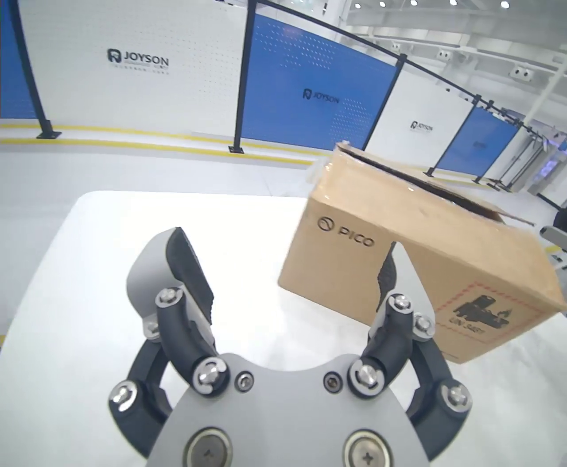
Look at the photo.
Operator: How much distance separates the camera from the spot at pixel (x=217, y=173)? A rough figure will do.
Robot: 1.69 meters.
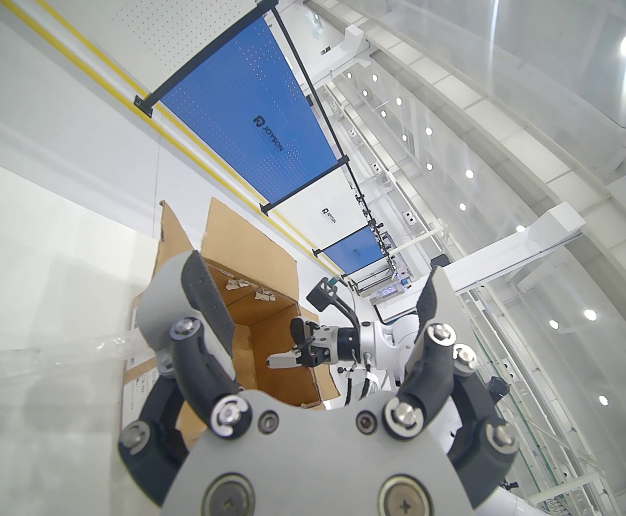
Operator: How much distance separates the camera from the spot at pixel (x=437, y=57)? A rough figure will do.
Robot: 7.94 meters.
